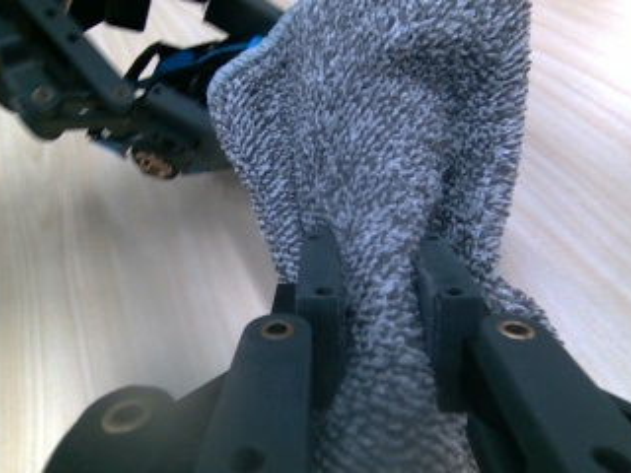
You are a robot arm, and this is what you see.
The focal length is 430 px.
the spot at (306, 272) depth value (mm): 84
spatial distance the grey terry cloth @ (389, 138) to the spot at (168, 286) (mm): 154
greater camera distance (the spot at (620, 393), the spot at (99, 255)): spot at (99, 255)
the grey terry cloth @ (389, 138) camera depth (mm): 105
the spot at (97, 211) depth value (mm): 267
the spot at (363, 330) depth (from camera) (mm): 87
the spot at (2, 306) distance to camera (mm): 246
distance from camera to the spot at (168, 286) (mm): 219
